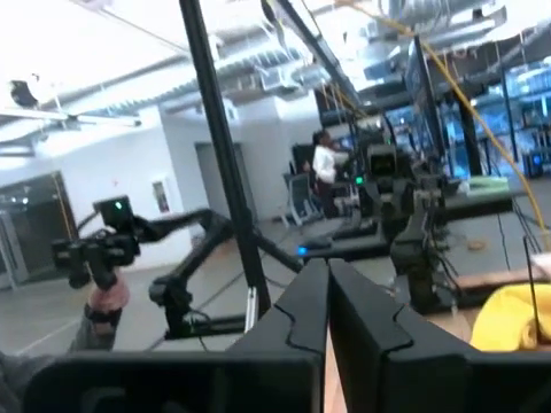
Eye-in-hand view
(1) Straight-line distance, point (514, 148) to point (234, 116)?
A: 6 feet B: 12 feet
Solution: B
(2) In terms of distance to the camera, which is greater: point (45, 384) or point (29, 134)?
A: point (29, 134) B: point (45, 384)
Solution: A
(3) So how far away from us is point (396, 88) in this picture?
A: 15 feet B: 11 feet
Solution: A
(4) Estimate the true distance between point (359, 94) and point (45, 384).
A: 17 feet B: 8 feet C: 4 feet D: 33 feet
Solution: A
